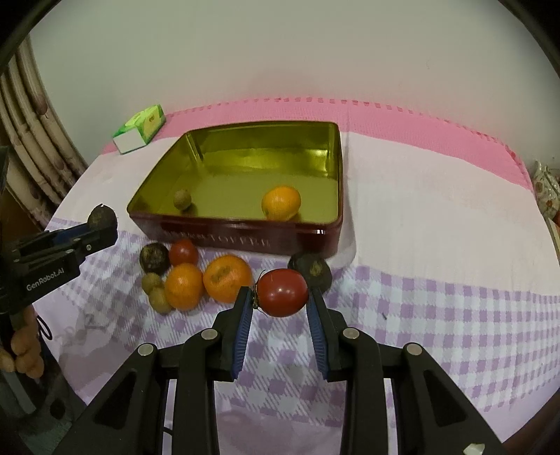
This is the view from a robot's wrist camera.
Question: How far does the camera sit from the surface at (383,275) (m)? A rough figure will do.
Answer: 0.18 m

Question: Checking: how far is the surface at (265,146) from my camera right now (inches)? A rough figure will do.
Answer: 12 in

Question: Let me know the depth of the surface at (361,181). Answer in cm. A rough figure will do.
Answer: 25 cm

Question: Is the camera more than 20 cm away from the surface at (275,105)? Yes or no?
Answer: yes

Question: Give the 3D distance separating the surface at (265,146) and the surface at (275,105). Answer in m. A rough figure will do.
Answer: 0.19 m

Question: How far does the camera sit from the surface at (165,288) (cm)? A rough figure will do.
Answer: 17 cm

